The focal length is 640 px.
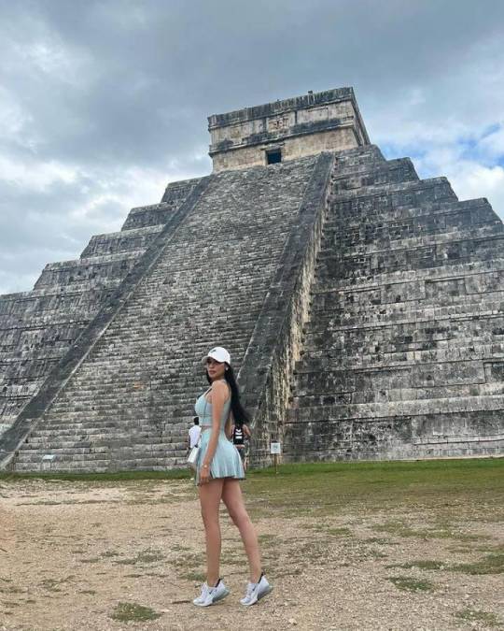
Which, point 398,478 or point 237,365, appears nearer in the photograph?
point 398,478

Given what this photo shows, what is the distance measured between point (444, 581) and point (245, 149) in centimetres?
2270

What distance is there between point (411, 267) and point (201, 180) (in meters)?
10.9

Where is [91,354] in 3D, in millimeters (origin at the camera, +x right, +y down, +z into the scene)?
(-3842, 941, 15250)

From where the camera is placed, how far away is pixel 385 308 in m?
14.7

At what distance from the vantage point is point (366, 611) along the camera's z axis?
3.24 m

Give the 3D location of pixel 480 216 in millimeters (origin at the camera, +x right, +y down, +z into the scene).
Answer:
(5797, -2513, 16141)

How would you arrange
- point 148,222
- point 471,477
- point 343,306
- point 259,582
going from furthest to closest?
point 148,222, point 343,306, point 471,477, point 259,582

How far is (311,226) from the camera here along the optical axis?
1706 cm

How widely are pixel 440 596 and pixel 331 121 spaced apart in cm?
2211

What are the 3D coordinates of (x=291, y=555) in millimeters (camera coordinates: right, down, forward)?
(291, 1759, 4660)

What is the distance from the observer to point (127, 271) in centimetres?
1945

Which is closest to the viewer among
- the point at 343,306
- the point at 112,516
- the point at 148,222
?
the point at 112,516

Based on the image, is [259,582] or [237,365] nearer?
[259,582]

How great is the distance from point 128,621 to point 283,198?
1762cm

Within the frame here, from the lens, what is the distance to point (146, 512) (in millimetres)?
7340

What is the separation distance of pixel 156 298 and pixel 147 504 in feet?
30.6

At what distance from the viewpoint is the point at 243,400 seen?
12109mm

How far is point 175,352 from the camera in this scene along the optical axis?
47.4 feet

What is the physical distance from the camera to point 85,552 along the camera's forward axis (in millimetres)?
5219

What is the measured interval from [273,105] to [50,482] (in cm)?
1838

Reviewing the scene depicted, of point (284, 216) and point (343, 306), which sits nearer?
point (343, 306)

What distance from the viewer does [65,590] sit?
399 centimetres
